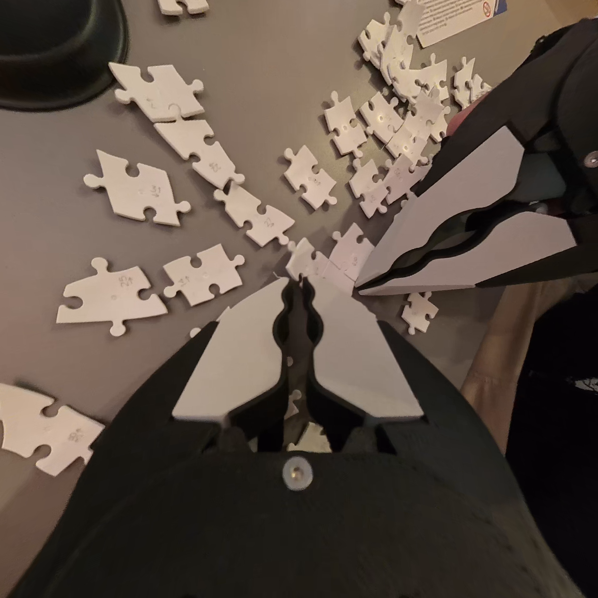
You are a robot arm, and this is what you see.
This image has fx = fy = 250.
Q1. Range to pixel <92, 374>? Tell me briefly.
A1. The camera is 112 mm from pixel <92, 374>.

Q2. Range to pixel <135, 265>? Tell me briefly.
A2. The camera is 119 mm from pixel <135, 265>.

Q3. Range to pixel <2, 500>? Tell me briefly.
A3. The camera is 100 mm from pixel <2, 500>.

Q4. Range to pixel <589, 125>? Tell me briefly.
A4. The camera is 94 mm from pixel <589, 125>.

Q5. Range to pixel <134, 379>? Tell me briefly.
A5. The camera is 119 mm from pixel <134, 379>.

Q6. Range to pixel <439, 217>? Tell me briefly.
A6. The camera is 126 mm from pixel <439, 217>.

